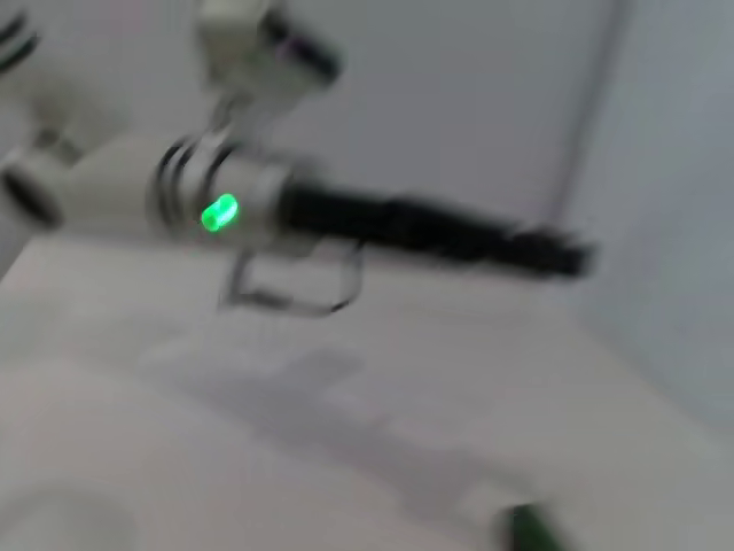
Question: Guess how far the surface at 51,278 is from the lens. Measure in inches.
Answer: 24 in

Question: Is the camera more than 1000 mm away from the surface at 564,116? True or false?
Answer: false

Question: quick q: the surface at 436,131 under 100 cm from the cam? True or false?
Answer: true

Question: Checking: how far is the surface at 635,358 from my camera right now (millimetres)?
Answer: 684 mm

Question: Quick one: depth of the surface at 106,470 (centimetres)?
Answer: 41 cm

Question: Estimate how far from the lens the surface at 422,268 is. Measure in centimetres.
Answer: 81 cm

